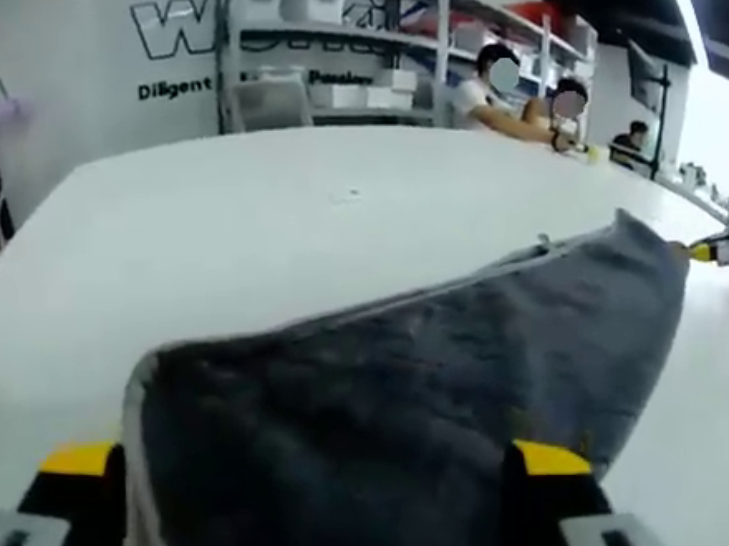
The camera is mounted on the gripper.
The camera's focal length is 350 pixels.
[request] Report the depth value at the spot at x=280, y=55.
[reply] 218.2 centimetres, roughly.
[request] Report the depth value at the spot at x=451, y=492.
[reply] 12.3 centimetres, roughly.
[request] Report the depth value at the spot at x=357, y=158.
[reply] 62.2 centimetres, roughly.
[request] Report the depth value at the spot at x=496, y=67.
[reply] 148.1 centimetres, roughly.
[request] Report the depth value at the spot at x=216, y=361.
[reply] 16.3 centimetres, roughly.
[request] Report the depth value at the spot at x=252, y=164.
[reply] 56.3 centimetres, roughly.
